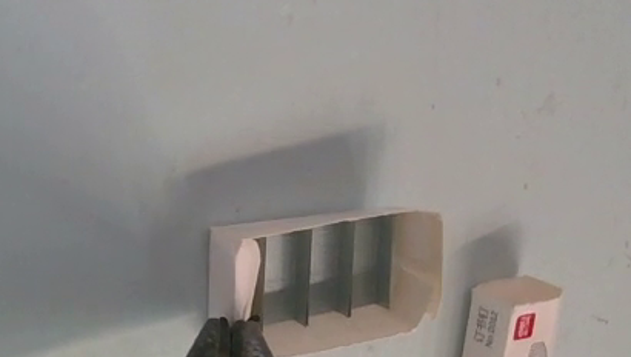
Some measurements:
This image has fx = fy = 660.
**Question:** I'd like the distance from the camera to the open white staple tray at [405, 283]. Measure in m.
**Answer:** About 0.181 m.

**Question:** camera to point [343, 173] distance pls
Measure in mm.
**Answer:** It's 175 mm away.

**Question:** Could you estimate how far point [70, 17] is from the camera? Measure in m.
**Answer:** Depth: 0.122 m.

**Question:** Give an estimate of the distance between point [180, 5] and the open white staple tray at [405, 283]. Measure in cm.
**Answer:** Close to 9.3 cm.

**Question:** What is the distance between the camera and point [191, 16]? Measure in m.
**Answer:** 0.138 m or so.

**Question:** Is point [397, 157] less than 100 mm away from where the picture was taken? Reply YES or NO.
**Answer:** NO

